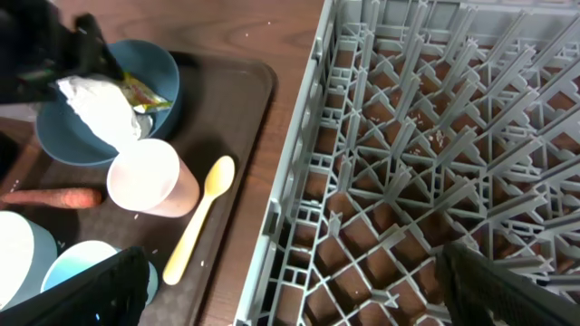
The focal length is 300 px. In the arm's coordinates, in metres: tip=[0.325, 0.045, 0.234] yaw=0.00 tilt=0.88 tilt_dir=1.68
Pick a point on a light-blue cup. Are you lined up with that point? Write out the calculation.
Light-blue cup: at (91, 252)
Where the gripper would land, going straight down: (315, 290)
Gap right in the image: about -0.204 m
Gap up in the image: about 0.029 m
Image right, in the arm's axes = (cos(yaw), sin(yaw)) = (cos(0.00), sin(0.00)) = (1.000, 0.000)
Image up, in the arm's axes = (-sin(yaw), cos(yaw)) = (0.000, 1.000)
Move = gap right * image right + gap up * image up = -0.204 * (1.000, 0.000) + 0.029 * (0.000, 1.000) = (-0.204, 0.029) m
Target = tip + move = (0.325, 0.045) + (-0.204, 0.029) = (0.121, 0.074) m
Distance to move = sqrt((-0.204)^2 + 0.029^2) = 0.206 m
Lined up (within 0.02 m)? 0.206 >= 0.02, so no
